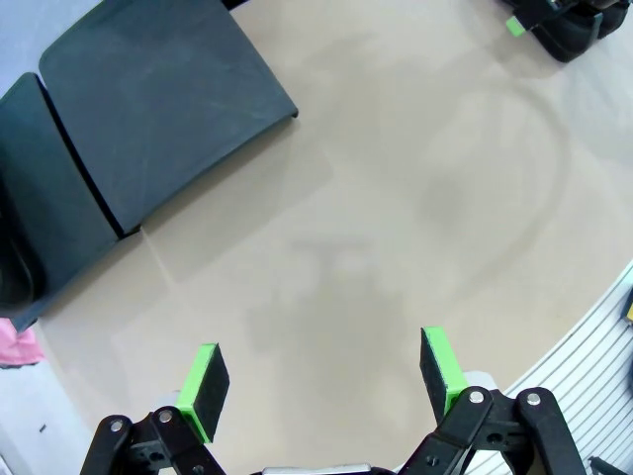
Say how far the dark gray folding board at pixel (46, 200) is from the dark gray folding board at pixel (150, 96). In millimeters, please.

Approx. 165 mm.

